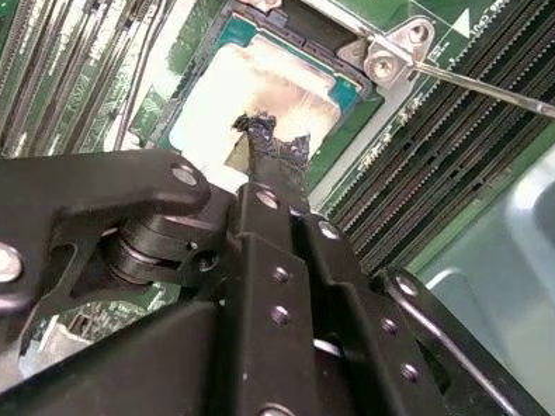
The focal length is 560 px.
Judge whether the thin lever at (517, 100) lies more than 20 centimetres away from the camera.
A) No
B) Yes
A) No
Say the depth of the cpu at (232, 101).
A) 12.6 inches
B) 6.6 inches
B) 6.6 inches
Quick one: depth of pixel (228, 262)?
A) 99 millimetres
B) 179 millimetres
A) 99 millimetres
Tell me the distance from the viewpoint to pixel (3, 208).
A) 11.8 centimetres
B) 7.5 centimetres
B) 7.5 centimetres
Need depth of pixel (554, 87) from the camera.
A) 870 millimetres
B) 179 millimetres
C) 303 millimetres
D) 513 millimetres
B) 179 millimetres
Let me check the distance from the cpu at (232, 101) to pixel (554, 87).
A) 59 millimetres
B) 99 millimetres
B) 99 millimetres
